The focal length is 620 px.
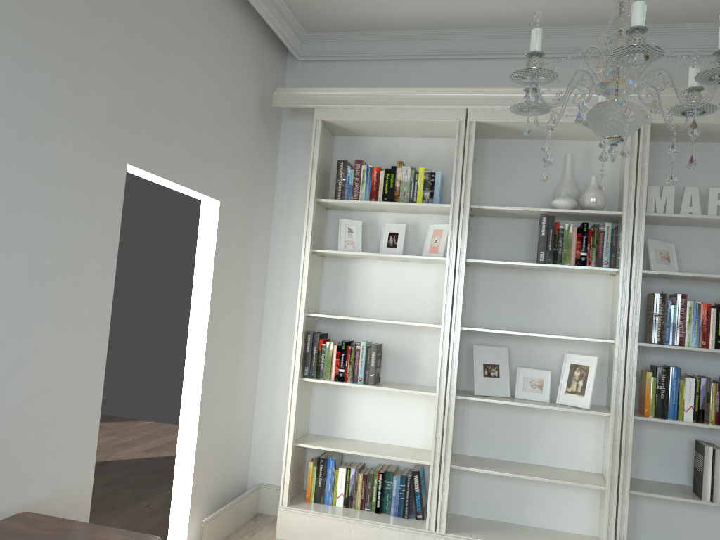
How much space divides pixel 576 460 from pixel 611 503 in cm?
43

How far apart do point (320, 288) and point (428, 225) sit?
85 centimetres

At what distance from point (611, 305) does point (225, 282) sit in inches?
93.1

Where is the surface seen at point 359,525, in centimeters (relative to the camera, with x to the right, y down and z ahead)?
(0, 152, 372)

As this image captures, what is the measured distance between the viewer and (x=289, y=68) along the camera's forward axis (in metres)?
4.46

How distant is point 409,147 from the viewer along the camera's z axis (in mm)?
4218

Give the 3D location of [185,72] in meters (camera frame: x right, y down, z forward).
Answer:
(-0.88, -1.00, 3.16)

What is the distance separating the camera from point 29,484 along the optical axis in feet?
7.54

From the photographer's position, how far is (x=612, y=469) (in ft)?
11.2

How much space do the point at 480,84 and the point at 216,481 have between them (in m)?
3.05

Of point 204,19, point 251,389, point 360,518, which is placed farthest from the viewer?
point 251,389

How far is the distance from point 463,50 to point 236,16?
4.89 feet

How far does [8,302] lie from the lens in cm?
215

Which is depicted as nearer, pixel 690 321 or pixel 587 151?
pixel 690 321

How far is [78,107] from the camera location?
242 centimetres

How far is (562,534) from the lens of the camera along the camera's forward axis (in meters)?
3.75

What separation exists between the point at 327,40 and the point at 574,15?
1636mm

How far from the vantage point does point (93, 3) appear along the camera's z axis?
96.9 inches

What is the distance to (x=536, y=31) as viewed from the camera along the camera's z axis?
1.64 m

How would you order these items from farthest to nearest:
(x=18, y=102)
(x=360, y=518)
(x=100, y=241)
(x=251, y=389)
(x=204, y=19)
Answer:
(x=251, y=389) → (x=360, y=518) → (x=204, y=19) → (x=100, y=241) → (x=18, y=102)

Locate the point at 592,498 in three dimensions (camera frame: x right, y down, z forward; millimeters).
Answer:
(1411, 1385, 3785)

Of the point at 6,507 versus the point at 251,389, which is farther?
the point at 251,389

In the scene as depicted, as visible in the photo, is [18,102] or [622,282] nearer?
[18,102]
